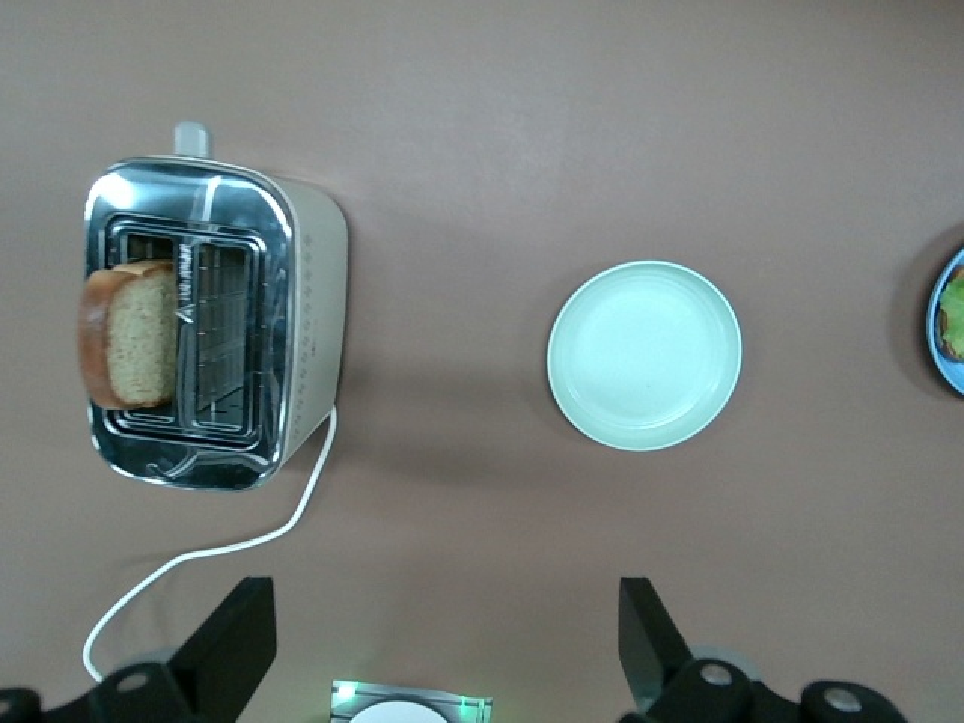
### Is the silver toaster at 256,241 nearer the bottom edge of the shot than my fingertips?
no

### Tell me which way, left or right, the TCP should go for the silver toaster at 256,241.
left

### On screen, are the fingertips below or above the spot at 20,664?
above

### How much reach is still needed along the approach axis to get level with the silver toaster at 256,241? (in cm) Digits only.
26.4

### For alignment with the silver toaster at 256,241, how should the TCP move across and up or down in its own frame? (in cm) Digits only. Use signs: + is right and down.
-15.5, -13.0

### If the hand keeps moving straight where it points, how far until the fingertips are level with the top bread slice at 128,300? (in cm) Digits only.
24.5

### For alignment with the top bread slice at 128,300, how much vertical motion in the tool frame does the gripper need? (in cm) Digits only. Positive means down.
-8.8

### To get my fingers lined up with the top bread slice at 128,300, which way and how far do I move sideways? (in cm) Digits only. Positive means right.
-23.8

